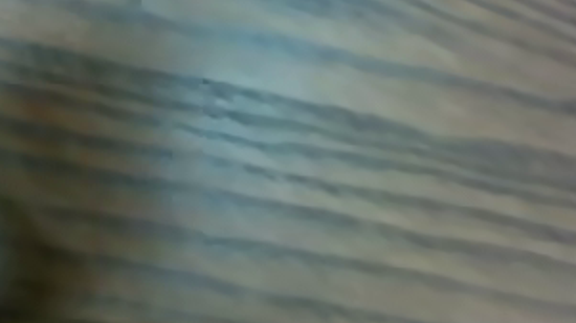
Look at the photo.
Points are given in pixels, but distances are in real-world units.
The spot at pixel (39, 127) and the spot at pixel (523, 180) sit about eleven centimetres from each other.
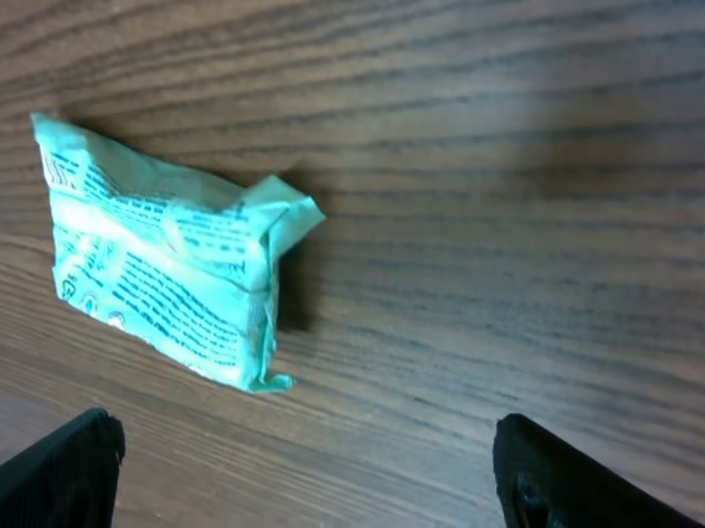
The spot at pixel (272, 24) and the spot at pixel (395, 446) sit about fifteen centimetres from each other.
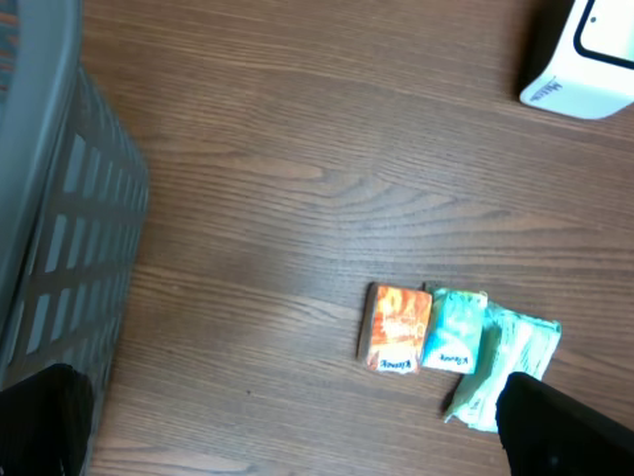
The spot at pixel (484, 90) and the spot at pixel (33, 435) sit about forty-five centimetres from each other.
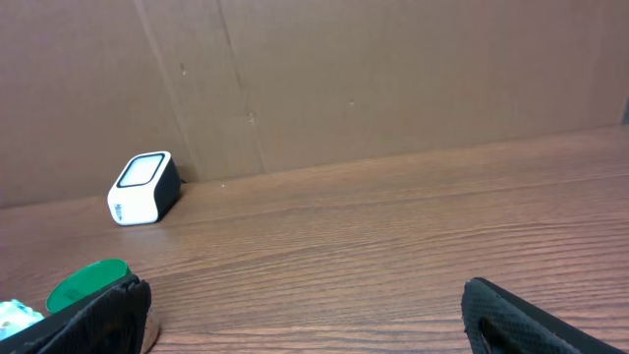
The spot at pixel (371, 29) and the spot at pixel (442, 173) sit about twenty-six centimetres from each other.
